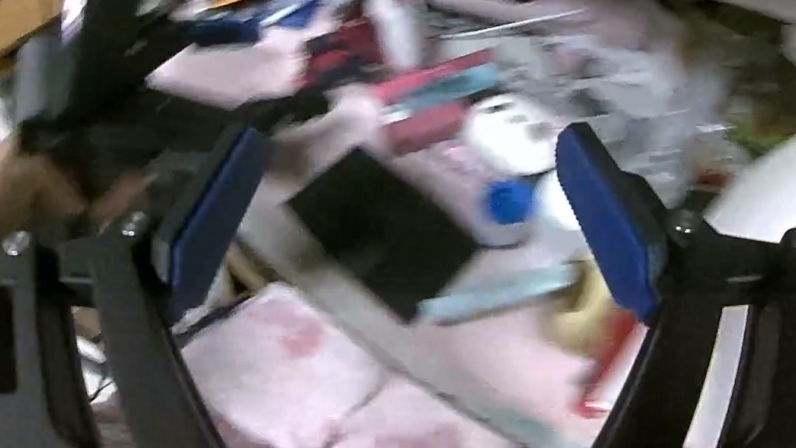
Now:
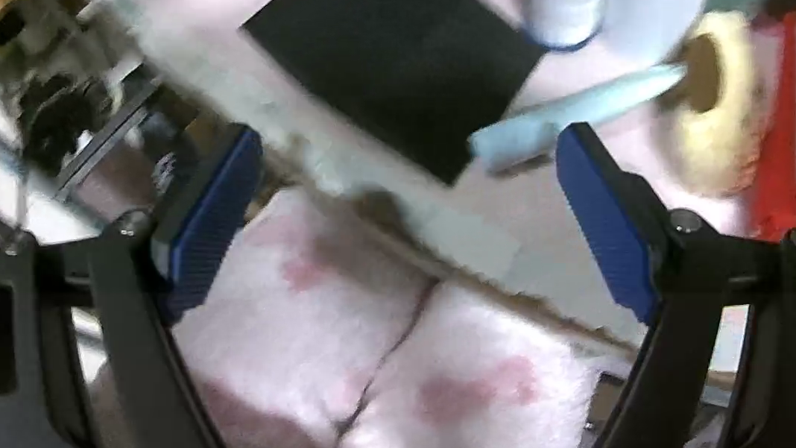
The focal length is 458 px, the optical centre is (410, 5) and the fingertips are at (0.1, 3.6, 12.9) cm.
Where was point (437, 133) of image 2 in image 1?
[405, 294]
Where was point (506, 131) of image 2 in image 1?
[448, 302]
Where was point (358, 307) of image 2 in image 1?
[334, 374]
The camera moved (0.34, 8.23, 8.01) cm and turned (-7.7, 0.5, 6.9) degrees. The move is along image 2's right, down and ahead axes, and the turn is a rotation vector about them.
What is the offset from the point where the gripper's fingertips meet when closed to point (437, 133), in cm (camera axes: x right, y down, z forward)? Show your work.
Match in image 1: (405, 294)
Lens distortion: too large to triangulate
Estimated depth ≈ 14.7 cm
Right of the camera = (x − centre x) × depth / focal length = (437 − 410) × 14.7 / 458 = 0.9 cm
Down from the camera = (y − centre y) × depth / focal length = (133 − 5) × 14.7 / 458 = 4.1 cm
Offset = (right, down, depth) − fingertips = (0.9, 4.1, 14.7) − (0.1, 3.6, 12.9) = (0.8, 0.5, 1.8) cm
Between the fingers? no
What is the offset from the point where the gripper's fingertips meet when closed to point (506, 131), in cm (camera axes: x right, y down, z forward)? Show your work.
Match in image 1: (448, 302)
Lens distortion: too large to triangulate
Estimated depth ≈ 13.6 cm
Right of the camera ≈ 3.0 cm
Down from the camera ≈ 3.9 cm
Offset = (right, down, depth) − fingertips = (3.0, 3.9, 13.6) − (0.1, 3.6, 12.9) = (2.9, 0.3, 0.7) cm
Between the fingers? maybe
